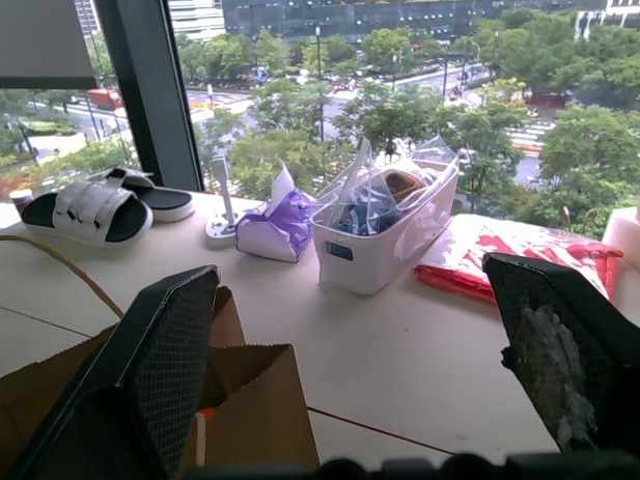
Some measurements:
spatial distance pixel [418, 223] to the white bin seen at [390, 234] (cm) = 7.3
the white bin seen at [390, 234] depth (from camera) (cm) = 45.6
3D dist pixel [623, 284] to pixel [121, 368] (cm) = 54.1
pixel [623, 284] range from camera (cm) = 45.4
